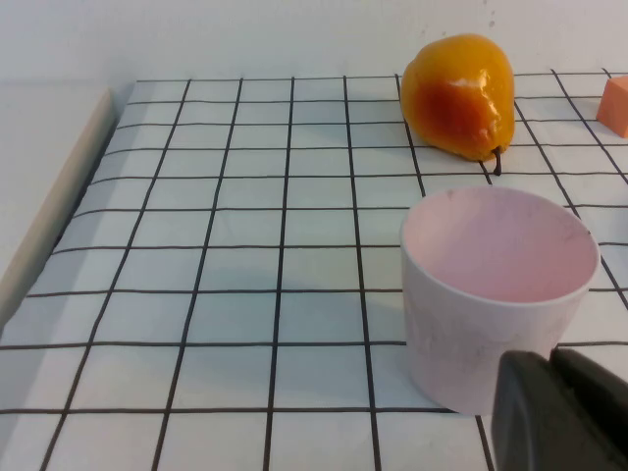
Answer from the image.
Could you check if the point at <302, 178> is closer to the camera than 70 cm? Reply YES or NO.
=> YES
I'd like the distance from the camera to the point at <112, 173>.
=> Close to 47.0 cm.
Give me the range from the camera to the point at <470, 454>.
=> I'd say 27.9 cm.
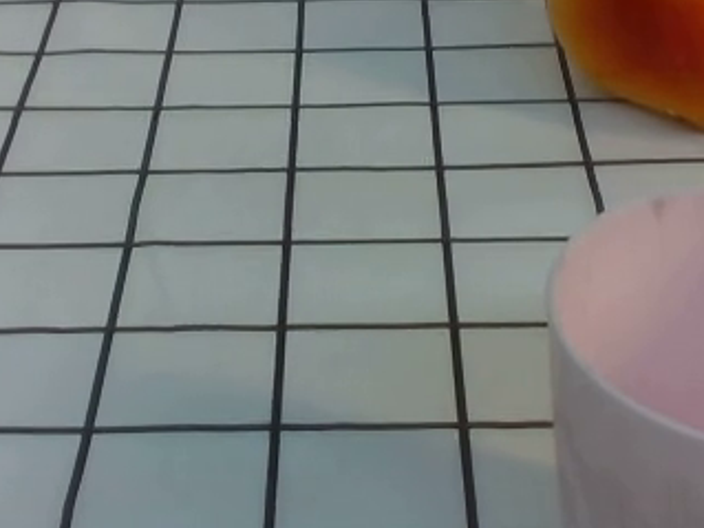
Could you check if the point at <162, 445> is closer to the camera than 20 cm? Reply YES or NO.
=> NO
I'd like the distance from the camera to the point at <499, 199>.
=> Close to 44.8 cm.
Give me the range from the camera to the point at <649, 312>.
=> I'd say 29.4 cm.
